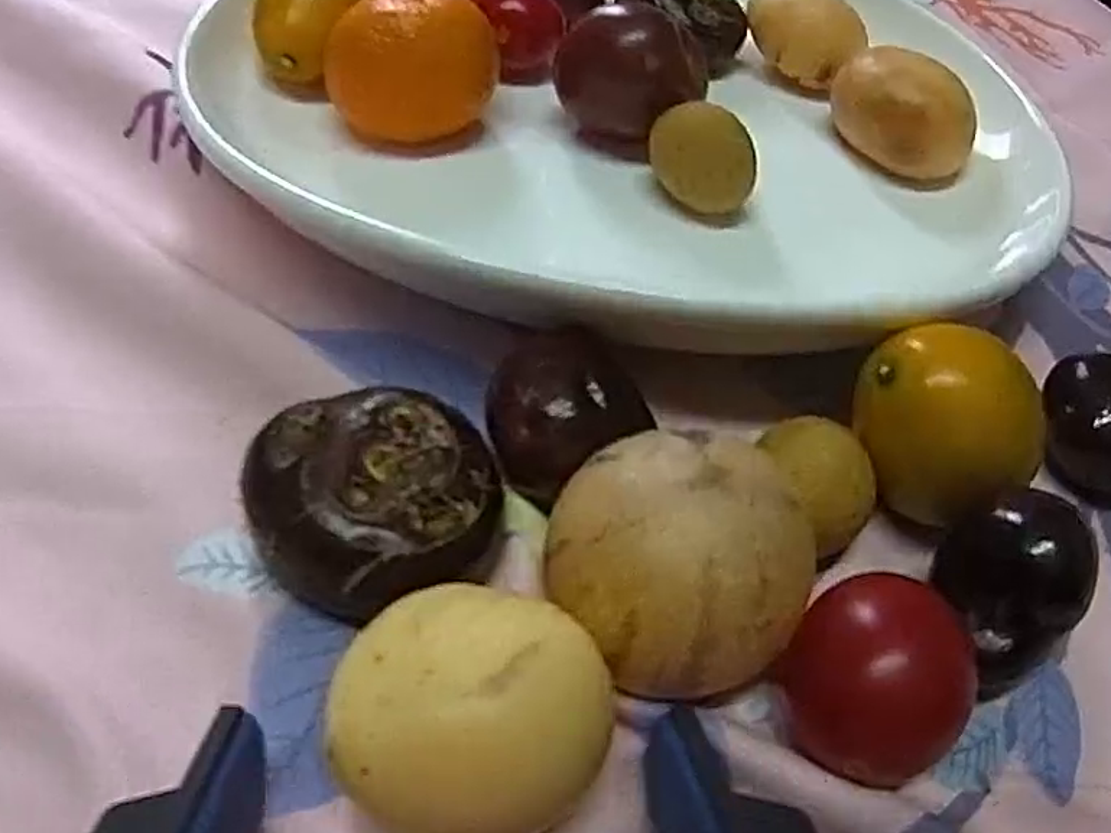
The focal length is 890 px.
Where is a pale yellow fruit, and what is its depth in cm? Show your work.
Location: (471, 703)
Opposite edges: (357, 637), (582, 798)
Apparent size = sqrt((582 - 357)**2 + (798 - 637)**2) = 277 px
Physical size ~ 3.5 cm
Distance from the camera = focal length * physical size / apparent size = 890 * 3.5 / 277 = 11.2 cm
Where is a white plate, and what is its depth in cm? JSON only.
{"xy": [520, 221], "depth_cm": 20.4}
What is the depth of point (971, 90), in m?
0.232
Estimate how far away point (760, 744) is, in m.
0.126
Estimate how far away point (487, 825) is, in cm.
10.2
